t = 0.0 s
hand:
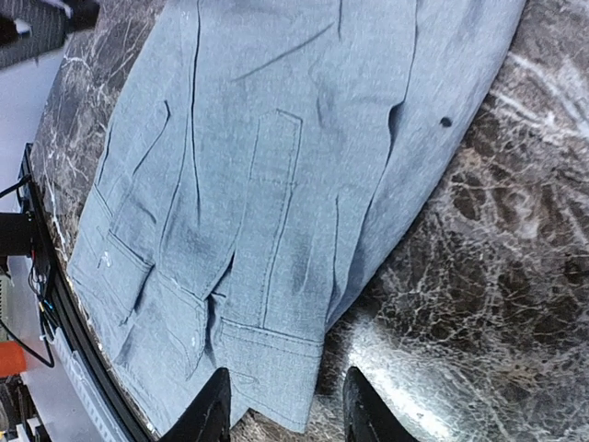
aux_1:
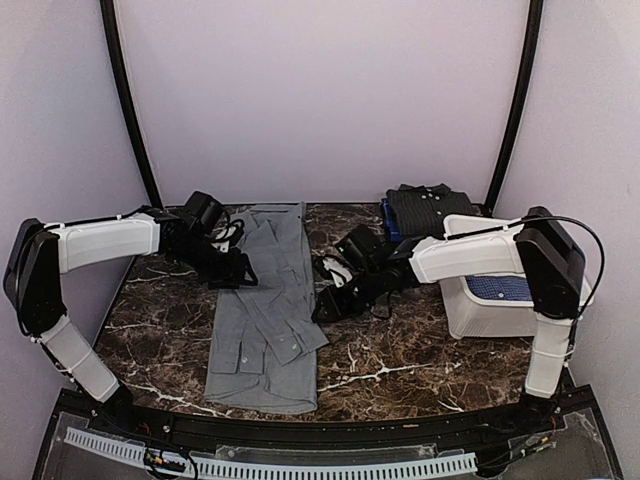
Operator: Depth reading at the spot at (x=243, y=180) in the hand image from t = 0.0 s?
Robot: 162 mm
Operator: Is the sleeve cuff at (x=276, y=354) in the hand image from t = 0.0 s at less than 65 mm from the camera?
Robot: No
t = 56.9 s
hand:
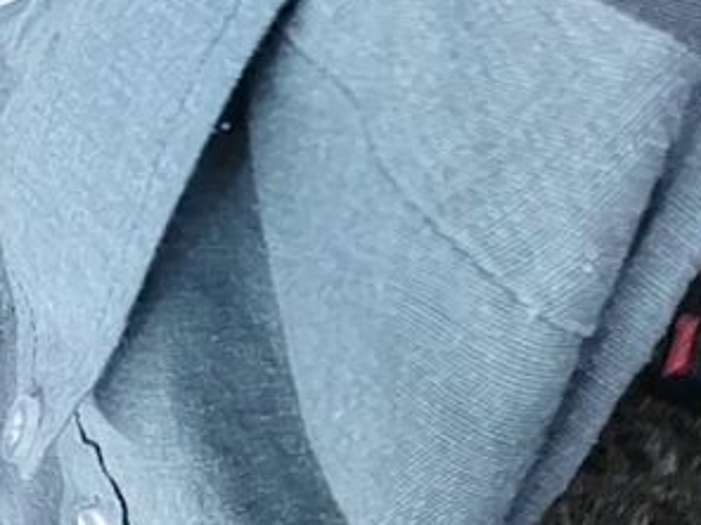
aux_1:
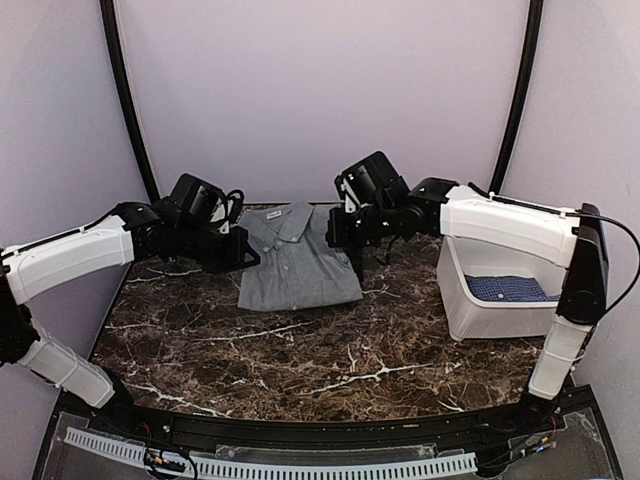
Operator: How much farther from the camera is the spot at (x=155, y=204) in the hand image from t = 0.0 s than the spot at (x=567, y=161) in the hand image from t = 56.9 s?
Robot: 119 mm
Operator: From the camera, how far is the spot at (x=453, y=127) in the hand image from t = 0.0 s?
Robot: 110 mm
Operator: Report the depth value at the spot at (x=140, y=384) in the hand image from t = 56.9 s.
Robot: 125 mm
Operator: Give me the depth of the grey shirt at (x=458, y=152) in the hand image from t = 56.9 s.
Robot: 88 mm
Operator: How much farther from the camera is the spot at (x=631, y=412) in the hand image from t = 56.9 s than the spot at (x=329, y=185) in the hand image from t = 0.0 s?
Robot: 141 mm
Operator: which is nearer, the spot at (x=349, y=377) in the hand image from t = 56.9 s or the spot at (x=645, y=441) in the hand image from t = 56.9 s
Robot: The spot at (x=349, y=377) in the hand image from t = 56.9 s
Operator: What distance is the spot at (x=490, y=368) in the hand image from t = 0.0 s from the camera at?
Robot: 103 mm
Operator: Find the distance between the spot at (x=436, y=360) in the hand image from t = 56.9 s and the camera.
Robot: 89 mm
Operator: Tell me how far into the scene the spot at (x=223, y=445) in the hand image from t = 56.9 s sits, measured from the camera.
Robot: 120 mm
